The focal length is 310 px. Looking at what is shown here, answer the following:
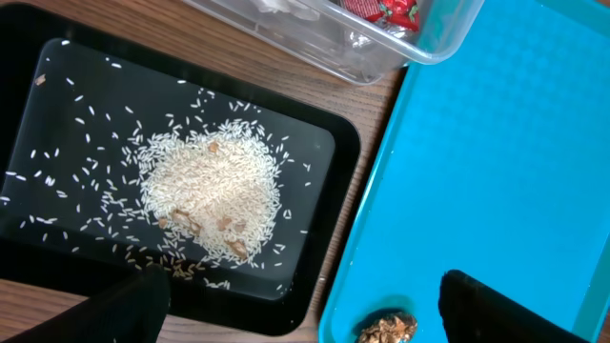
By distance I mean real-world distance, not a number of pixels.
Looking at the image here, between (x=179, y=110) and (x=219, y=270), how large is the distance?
0.464 ft

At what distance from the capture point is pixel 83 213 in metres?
0.252

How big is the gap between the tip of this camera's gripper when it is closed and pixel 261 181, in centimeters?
18.1

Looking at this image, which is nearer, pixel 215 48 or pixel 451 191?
pixel 215 48

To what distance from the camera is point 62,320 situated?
60 mm

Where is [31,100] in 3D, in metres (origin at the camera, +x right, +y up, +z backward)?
(-0.214, 0.056, -0.239)

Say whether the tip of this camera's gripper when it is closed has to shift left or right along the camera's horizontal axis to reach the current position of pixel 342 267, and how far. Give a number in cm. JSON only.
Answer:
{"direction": "right", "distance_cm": 3.5}

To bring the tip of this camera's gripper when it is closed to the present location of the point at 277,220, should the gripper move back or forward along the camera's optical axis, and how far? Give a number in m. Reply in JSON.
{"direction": "forward", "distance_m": 0.182}

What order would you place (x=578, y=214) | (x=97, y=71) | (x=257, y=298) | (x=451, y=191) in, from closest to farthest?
(x=97, y=71) → (x=257, y=298) → (x=451, y=191) → (x=578, y=214)

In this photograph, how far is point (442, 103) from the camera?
0.292 metres

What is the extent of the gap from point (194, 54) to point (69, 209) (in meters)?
0.163

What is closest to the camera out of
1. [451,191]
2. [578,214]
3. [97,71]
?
[97,71]

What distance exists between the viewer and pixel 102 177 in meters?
0.252

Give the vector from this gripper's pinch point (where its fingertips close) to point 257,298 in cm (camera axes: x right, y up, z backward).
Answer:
(-4.3, -8.1, -18.7)

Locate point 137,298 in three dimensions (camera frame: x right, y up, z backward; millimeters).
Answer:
(-43, -32, -78)

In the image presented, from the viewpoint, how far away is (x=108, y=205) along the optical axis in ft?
0.834

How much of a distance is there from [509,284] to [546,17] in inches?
10.69

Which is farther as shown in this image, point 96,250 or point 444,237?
point 444,237

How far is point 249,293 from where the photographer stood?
281 millimetres

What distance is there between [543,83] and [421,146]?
0.144 metres

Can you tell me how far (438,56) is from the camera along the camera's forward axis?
0.582 ft

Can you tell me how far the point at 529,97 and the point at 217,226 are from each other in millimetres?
325

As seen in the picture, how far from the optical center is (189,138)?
259mm

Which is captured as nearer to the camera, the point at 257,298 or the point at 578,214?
the point at 257,298

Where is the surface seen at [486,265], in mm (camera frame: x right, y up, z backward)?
(186, -96, -317)

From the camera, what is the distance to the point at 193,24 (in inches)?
10.00

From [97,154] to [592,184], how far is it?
1.581ft
